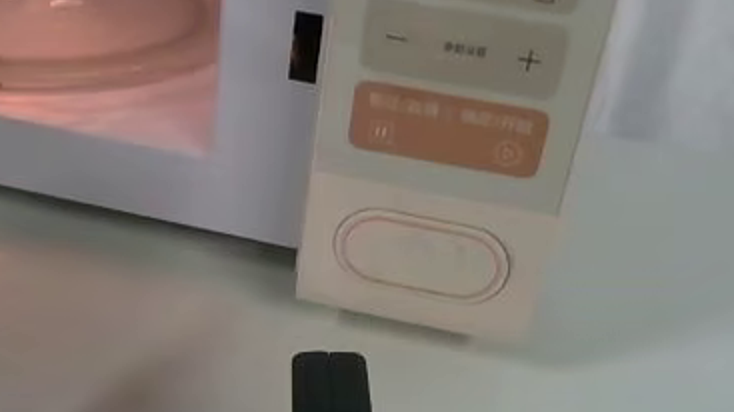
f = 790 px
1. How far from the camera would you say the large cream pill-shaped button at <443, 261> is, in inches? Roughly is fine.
10
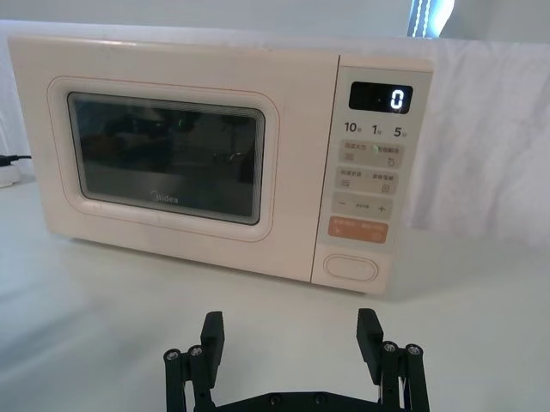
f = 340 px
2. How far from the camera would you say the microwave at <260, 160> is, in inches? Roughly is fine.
14
